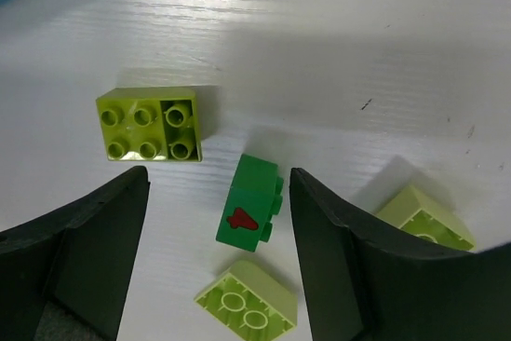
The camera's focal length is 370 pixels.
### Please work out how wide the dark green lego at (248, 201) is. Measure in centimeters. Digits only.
2.4

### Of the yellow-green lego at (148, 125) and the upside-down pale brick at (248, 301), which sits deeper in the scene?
upside-down pale brick

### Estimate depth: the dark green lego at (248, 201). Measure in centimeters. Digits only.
15.8

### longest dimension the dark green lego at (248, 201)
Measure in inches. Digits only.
1.7

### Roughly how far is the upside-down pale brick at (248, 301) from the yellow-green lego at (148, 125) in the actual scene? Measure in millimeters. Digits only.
108

